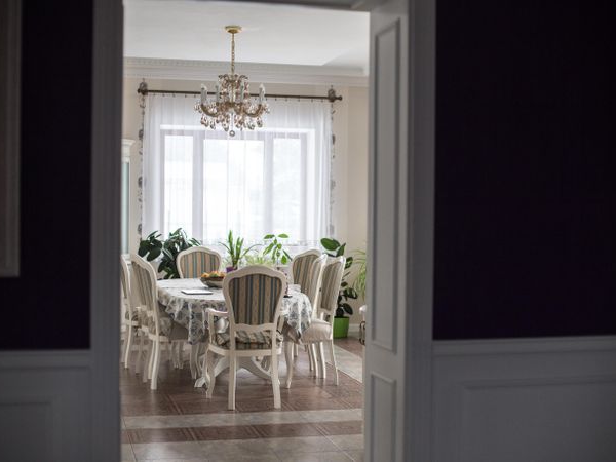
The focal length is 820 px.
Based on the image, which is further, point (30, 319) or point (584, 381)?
point (584, 381)

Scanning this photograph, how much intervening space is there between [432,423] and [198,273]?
499 cm

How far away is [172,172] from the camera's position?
8.85 metres

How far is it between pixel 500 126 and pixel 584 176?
1.40ft

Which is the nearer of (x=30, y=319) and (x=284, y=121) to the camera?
(x=30, y=319)

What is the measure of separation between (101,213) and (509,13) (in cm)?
180

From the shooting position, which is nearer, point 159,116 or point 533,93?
point 533,93

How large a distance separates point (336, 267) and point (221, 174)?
2.46m

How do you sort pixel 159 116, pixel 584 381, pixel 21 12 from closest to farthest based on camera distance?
pixel 21 12 → pixel 584 381 → pixel 159 116

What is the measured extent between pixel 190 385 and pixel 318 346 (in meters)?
1.11

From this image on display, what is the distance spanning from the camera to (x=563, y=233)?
134 inches

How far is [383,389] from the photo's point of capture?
3426 mm

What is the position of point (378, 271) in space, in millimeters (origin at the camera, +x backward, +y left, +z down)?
(-3473, -296, 171)

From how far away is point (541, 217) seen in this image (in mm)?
3379

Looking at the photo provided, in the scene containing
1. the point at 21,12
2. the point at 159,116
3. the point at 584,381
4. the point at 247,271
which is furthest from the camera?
the point at 159,116

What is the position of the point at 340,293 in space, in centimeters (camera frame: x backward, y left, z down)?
(-936, -37, 70)

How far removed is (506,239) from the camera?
334 centimetres

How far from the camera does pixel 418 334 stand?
3.23 metres

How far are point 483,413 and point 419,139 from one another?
114cm

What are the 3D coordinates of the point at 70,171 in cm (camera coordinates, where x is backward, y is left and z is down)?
(-294, 85, -21)

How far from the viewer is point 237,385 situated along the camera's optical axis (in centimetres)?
678

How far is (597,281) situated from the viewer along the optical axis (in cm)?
344

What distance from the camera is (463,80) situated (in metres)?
3.28
